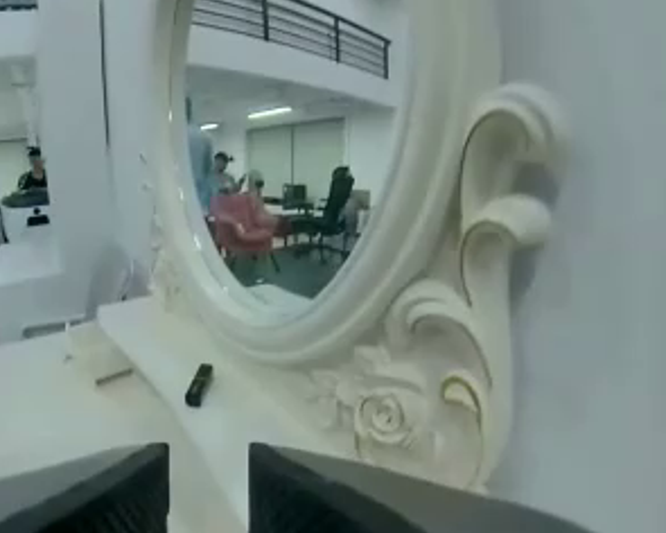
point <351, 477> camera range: 0.086m
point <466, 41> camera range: 0.202m
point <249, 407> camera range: 0.402m
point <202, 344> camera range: 0.525m
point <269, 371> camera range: 0.413m
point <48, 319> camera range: 1.046m
